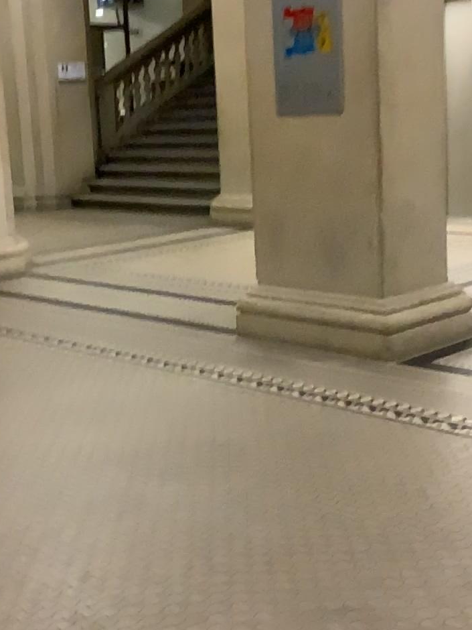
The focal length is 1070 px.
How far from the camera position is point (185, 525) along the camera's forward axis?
317cm

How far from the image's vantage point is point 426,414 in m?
4.12

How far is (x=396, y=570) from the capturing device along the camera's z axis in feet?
9.29

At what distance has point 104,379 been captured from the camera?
186 inches

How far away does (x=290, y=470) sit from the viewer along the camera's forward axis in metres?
3.59

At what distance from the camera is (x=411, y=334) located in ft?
16.3

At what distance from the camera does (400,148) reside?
488 cm
